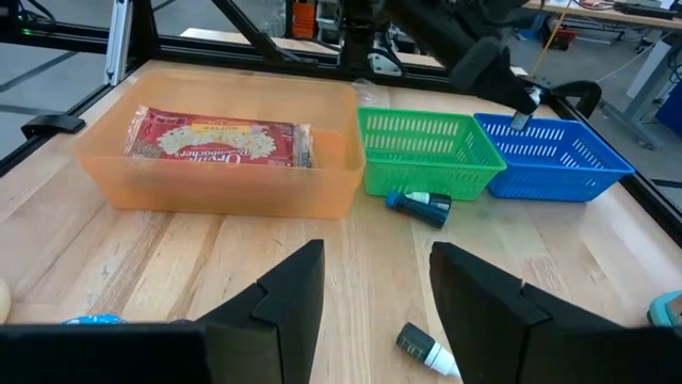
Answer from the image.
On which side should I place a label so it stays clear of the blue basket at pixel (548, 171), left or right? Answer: Left.
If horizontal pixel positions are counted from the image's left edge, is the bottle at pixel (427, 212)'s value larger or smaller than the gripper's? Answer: Larger.
